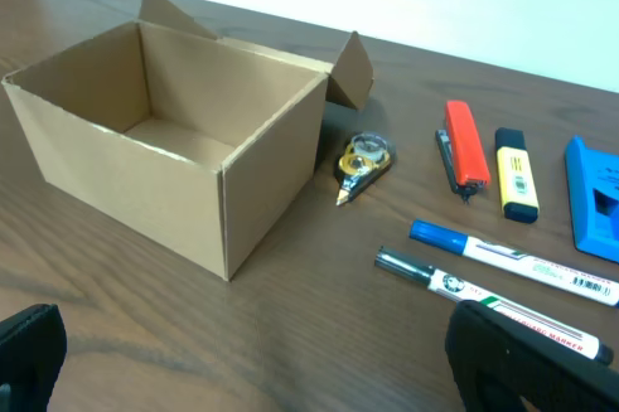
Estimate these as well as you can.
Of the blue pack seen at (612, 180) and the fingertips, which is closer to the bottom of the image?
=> The fingertips are nearer the bottom of the image than the blue pack seen at (612, 180).
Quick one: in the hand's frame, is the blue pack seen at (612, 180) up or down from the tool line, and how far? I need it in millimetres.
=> The gripper's vertical error to the blue pack seen at (612, 180), expressed in its own frame, is 60 mm down.
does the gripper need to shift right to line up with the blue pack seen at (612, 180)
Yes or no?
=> Yes.
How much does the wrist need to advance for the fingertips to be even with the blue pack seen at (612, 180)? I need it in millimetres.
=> Looks like 224 mm.
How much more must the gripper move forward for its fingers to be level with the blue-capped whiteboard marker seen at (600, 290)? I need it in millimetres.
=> Approximately 141 mm.
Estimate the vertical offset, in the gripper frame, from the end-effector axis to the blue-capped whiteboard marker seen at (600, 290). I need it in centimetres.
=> Move 10.2 cm down.
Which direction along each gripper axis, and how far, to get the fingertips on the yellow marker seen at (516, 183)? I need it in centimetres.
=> Move 21.9 cm right, 6.9 cm down and 23.7 cm forward.
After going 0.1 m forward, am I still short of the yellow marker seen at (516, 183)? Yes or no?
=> Yes.
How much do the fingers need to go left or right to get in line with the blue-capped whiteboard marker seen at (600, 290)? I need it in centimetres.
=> Maybe 22.7 cm right.
